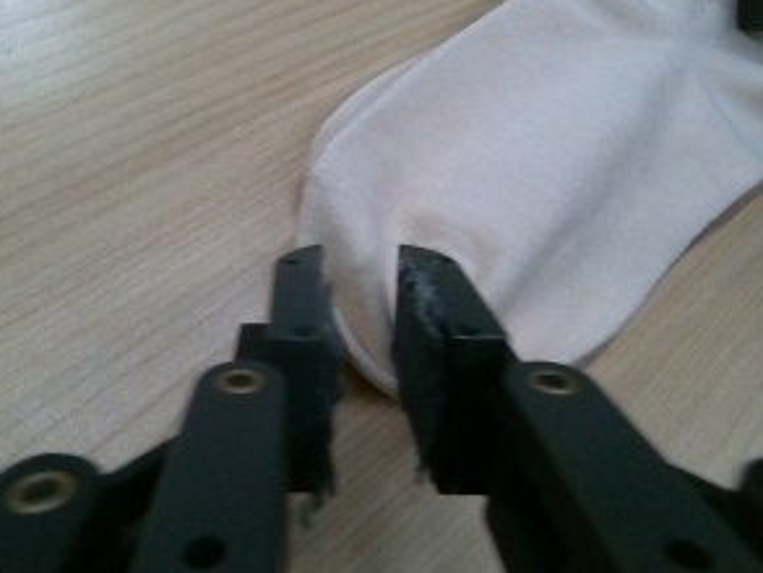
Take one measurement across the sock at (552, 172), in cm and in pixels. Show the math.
Real span ≈ 8.3 cm
Endpoints: (465, 30), (636, 309)
Span in the image = √((636 − 465)² + (309 − 30)²) = 327 px
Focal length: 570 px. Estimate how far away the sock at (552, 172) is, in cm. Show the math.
Depth = focal length × real span / span in the image = 570 × 8.3 / 327 = 14.5 cm
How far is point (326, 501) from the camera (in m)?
0.103
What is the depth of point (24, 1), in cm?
14.3
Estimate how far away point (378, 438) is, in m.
0.110
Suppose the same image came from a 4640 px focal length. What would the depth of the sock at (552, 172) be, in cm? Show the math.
Depth = focal length × real span / span in the image = 4640 × 8.3 / 327 = 117.8 cm
